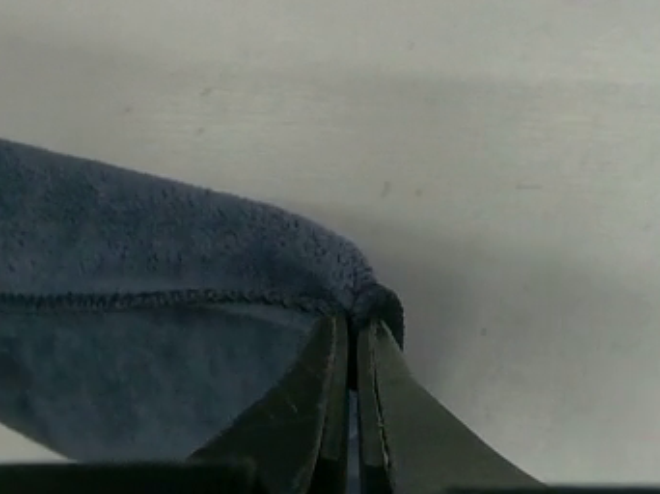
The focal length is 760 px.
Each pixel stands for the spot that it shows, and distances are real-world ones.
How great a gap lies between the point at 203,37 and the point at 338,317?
251 mm

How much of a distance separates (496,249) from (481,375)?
2.20 inches

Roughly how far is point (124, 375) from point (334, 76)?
18.0 centimetres

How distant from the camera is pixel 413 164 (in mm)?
336

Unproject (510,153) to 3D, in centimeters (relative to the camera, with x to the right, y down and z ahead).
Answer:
(7.8, -4.0, 32.3)

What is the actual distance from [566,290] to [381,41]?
13.6 centimetres

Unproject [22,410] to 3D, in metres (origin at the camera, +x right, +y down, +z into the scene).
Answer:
(-0.097, 0.051, 0.242)

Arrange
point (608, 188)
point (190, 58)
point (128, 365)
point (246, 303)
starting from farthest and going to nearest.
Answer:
point (190, 58) → point (608, 188) → point (128, 365) → point (246, 303)

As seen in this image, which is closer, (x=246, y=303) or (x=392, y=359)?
(x=392, y=359)

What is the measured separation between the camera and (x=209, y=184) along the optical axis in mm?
366

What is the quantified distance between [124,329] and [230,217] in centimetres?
5.2

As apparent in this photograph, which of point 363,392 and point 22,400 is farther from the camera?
point 22,400

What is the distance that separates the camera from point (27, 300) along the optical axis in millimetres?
203

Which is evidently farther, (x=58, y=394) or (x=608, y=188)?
(x=608, y=188)

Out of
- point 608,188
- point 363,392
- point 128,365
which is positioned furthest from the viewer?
point 608,188

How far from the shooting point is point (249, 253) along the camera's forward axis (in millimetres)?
178

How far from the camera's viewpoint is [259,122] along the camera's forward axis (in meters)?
0.357

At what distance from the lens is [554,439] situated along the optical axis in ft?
1.065

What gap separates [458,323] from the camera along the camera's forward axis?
33.4cm

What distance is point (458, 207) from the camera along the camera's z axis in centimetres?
33.2

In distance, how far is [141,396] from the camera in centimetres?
22.5

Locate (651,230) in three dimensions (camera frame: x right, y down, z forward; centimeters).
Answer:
(13.3, -0.7, 30.8)

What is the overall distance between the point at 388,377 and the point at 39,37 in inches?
13.54
